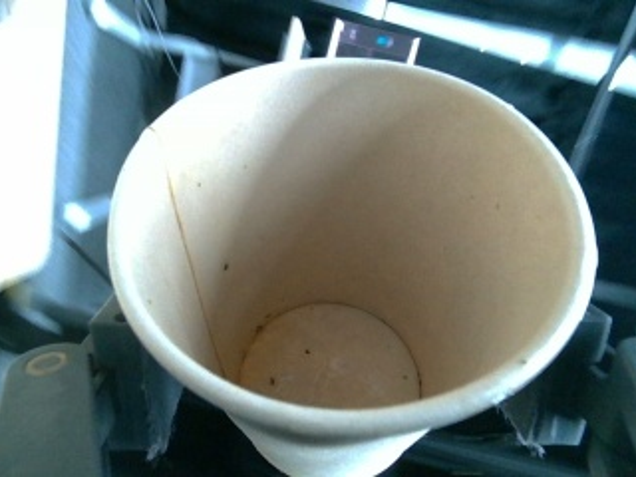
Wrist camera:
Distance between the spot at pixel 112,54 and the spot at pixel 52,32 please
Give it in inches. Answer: 61.0 inches
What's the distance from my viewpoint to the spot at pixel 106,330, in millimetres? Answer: 67 millimetres
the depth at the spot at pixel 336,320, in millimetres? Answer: 161 millimetres
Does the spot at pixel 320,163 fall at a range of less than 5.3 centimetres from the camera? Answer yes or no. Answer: no
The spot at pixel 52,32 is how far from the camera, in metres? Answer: 0.394 metres
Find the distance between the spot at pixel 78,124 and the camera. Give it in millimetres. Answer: 1598 millimetres
